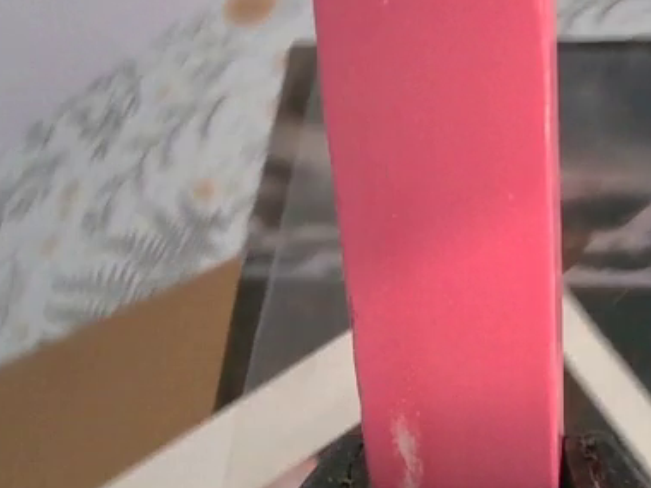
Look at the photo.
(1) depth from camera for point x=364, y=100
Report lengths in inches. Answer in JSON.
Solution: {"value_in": 2.7}
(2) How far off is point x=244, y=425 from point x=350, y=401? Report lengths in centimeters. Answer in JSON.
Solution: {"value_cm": 6.2}
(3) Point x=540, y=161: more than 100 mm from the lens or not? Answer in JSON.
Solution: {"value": false}
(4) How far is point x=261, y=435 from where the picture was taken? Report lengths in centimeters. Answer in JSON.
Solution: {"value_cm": 43.9}
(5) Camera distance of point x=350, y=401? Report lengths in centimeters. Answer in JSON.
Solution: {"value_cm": 43.5}
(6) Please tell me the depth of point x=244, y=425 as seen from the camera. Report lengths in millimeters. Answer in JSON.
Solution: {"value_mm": 444}
